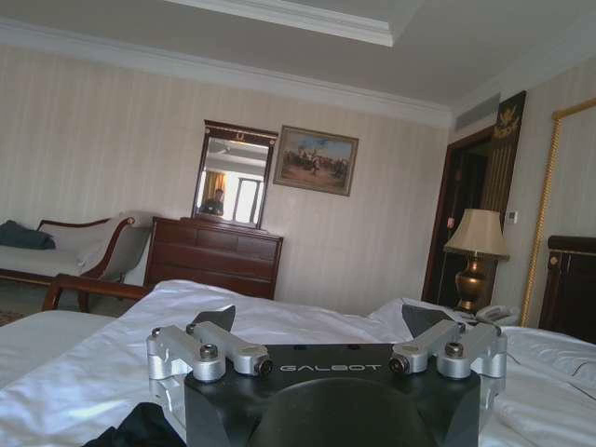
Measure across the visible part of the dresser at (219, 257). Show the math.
Physical size ≈ 110.0 cm
Edge pixels: (149, 250), (278, 263)
Size in pixels = √((278 − 149)² + (263 − 250)²) = 130 px
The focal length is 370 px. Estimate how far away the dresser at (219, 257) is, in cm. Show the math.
Distance from the camera = focal length × physical size ÷ size in pixels = 370 × 110.0 ÷ 130 = 313.1 cm
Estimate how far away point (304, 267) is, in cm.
365.9
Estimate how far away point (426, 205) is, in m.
3.734
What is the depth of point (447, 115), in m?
3.731
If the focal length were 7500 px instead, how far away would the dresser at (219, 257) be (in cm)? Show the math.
Distance from the camera = focal length × physical size ÷ size in pixels = 7500 × 110.0 ÷ 130 = 6346.2 cm
